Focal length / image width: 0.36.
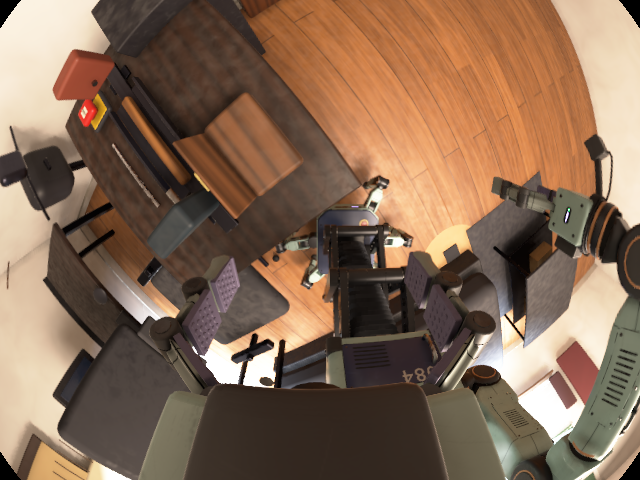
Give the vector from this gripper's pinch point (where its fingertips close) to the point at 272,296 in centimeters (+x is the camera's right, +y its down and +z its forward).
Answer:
(-21.3, 23.4, 85.7)

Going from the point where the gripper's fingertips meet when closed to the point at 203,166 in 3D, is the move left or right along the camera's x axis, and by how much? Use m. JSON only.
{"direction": "left", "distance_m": 0.238}

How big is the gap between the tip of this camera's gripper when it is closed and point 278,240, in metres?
0.53

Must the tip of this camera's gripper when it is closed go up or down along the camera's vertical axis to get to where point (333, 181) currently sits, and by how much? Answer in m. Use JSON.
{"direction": "up", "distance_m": 0.170}

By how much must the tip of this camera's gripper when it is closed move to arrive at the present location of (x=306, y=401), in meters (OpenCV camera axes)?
(-0.003, 0.003, -0.114)

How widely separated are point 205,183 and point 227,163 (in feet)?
0.36

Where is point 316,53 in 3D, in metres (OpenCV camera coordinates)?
(-0.020, -1.039, 0.996)

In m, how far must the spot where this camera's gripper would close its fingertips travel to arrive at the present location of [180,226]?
0.35

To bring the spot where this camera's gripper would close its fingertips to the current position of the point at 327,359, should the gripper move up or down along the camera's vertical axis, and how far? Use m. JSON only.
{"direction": "down", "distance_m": 0.253}

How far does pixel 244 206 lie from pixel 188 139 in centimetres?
19.6

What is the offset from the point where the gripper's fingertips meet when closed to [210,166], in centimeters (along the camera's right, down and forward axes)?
(-23.1, -17.2, 29.4)

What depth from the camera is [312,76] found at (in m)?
1.06

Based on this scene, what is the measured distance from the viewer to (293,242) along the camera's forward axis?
121.1 centimetres

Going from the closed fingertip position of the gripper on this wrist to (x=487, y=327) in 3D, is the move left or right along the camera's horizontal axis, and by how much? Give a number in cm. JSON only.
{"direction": "right", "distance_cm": 6.6}

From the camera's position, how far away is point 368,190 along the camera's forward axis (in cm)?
136.1

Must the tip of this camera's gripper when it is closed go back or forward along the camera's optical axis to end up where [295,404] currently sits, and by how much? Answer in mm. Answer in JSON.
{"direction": "back", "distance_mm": 115}

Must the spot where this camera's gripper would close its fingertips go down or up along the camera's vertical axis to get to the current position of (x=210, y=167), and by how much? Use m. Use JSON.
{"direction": "up", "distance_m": 0.170}

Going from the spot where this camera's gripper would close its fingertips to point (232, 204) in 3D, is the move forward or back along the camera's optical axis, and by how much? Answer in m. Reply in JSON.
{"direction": "forward", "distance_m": 0.304}

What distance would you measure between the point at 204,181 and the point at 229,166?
10.7 cm

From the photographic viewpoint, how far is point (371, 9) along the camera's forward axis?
0.85 meters
